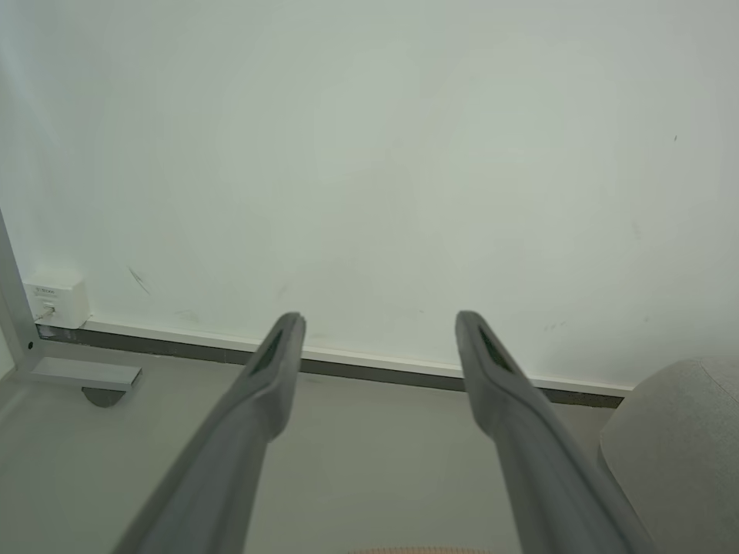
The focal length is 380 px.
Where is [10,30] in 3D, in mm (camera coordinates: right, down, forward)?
(-511, -353, 512)

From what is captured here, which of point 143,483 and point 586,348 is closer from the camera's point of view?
point 143,483

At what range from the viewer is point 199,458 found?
6.4cm

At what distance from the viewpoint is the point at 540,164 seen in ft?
2.049

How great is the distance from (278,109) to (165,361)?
55.4cm

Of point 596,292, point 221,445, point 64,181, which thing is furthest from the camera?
point 596,292

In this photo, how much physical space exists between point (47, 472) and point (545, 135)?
0.934m

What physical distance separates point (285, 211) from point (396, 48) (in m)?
0.301

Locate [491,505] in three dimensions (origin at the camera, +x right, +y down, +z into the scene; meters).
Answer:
(0.213, 0.398, 0.626)

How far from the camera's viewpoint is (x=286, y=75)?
0.556 metres

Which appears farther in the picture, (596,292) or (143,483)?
(596,292)

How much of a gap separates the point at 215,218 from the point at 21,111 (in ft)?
1.063

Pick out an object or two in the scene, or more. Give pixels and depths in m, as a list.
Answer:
- seat (724,455): 0.438 m

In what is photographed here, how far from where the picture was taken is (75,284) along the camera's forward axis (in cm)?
67.1

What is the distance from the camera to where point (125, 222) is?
2.130 feet

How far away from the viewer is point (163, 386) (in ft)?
2.353

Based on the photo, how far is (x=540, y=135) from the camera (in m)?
0.604

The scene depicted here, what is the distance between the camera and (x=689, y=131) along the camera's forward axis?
603mm
